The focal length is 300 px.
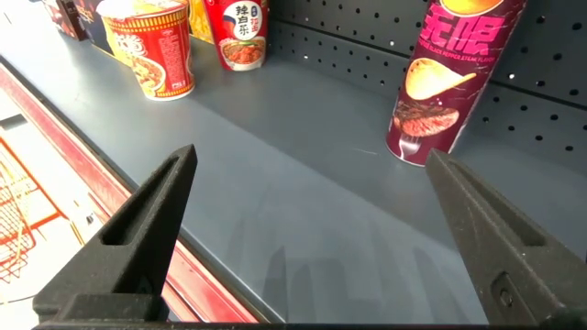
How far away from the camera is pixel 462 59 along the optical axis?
22.6 centimetres

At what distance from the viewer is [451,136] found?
28.1 centimetres

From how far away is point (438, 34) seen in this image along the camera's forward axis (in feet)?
0.748

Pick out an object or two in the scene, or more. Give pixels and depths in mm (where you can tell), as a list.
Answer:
- matching can (449, 82): 242 mm
- shelf (275, 211)

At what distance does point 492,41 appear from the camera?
21.6 cm

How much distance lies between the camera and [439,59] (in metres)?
0.236
